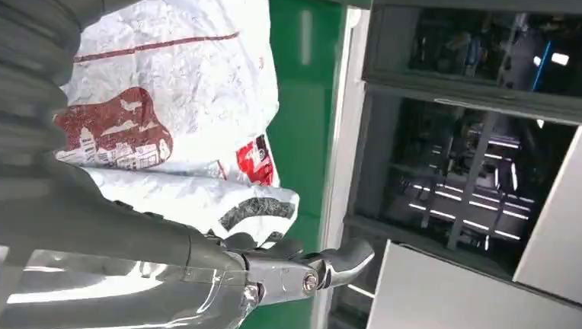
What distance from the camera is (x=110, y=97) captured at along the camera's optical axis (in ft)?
0.861

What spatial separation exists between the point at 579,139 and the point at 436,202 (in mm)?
991

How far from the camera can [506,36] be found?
2.165 meters

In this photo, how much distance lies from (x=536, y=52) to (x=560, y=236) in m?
1.244

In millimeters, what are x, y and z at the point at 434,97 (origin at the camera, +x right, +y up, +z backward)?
(1037, 488, -2377)

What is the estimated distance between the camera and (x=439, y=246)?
268.4cm

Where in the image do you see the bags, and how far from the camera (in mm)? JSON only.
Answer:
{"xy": [172, 94], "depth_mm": 308}

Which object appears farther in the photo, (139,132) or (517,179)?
(517,179)

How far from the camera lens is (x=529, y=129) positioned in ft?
7.345

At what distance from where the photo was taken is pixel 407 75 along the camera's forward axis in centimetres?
244.6

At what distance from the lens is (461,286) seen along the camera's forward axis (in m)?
2.538

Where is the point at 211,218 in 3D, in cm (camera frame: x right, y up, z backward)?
(-8.6, -5.8, -35.5)

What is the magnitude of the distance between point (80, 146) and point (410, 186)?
8.980 feet

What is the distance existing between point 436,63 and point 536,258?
156.2cm

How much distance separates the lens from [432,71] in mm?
2397

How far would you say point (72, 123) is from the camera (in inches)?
9.51
